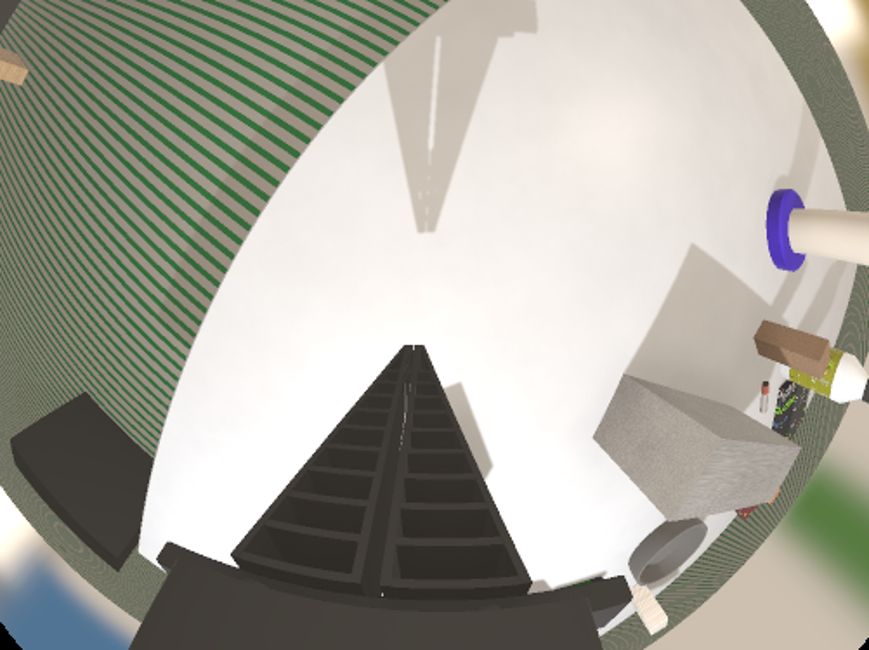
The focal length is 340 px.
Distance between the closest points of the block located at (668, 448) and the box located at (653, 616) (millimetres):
241
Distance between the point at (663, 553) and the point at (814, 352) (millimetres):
320
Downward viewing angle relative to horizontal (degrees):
75
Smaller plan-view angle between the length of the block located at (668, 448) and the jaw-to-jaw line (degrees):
18
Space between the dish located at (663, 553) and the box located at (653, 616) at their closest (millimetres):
39
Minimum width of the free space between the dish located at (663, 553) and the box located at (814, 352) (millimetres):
207
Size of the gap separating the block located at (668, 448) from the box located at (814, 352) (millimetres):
65
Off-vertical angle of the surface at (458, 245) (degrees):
90
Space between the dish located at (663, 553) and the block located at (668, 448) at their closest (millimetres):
91
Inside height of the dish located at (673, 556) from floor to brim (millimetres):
26
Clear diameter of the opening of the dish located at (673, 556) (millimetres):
104
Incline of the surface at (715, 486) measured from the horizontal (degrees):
0
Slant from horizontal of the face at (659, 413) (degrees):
90
